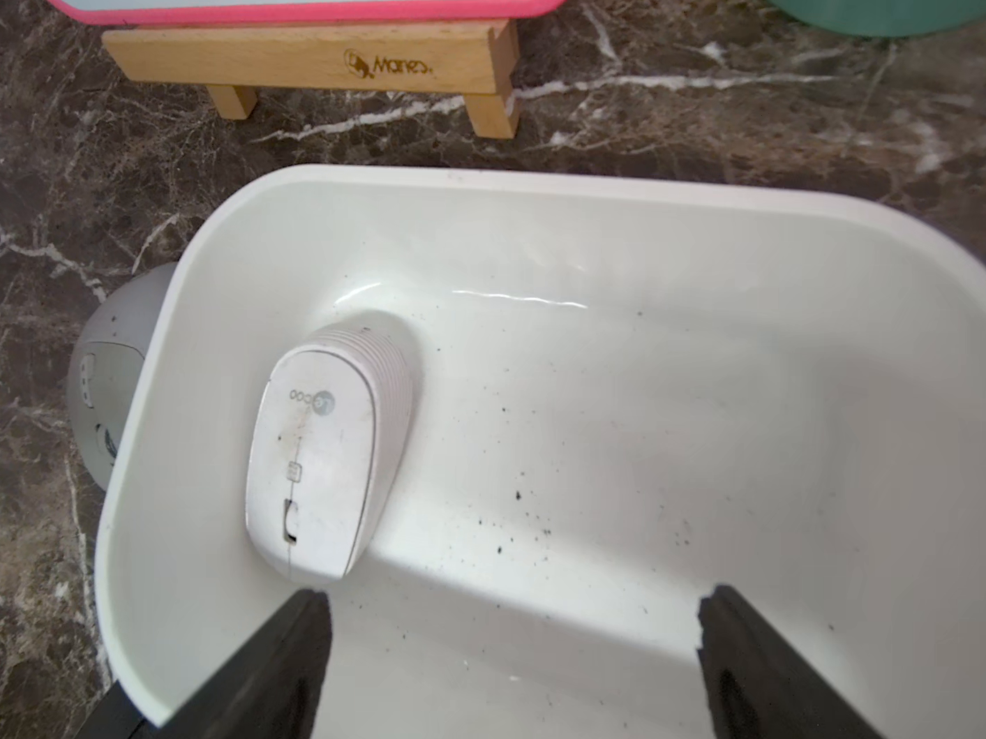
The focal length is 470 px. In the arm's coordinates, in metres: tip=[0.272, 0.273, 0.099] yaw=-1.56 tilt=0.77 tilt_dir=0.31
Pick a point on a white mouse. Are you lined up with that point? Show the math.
White mouse: at (337, 402)
Going straight down, the gripper lands at: (571, 558)
Offset right in the image ≈ -0.083 m
Offset up in the image ≈ 0.053 m
Image right, in the arm's axes = (cos(yaw), sin(yaw)) = (cos(-1.56), sin(-1.56)) = (0.011, -1.000)
Image up, in the arm's axes = (-sin(yaw), cos(yaw)) = (1.000, 0.011)
Move = offset right × image right + offset up × image up = -0.083 × (0.011, -1.000) + 0.053 × (1.000, 0.011) = (0.052, 0.084) m
New position = tip + move = (0.272, 0.273) + (0.052, 0.084) = (0.324, 0.357) m
Distance to move = √(0.052² + 0.084²) = 0.099 m
Lined up (within 0.02 m)? 0.099 ≥ 0.02, so no
